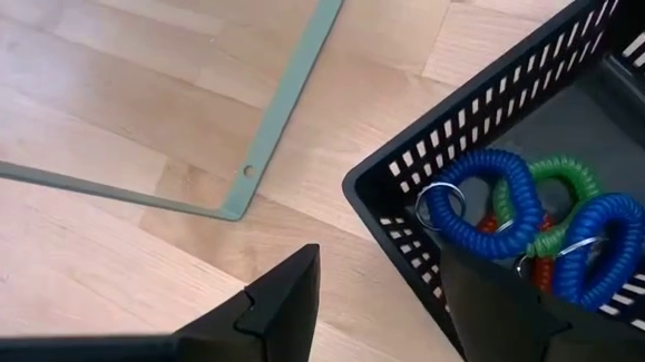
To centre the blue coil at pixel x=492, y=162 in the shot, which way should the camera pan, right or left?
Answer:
Right.
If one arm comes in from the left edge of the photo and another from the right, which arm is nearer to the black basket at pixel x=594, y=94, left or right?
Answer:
Right.
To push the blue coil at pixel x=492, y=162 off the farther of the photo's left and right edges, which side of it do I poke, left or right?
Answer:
Right.
